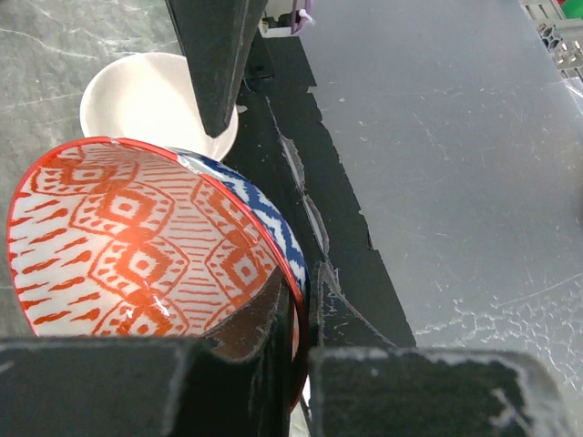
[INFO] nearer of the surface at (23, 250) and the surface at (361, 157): the surface at (23, 250)
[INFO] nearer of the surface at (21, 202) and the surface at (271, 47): the surface at (21, 202)
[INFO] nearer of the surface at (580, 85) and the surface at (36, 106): the surface at (36, 106)
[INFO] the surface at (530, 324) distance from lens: 39.8 centimeters
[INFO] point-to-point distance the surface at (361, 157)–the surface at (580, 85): 39.3 centimeters
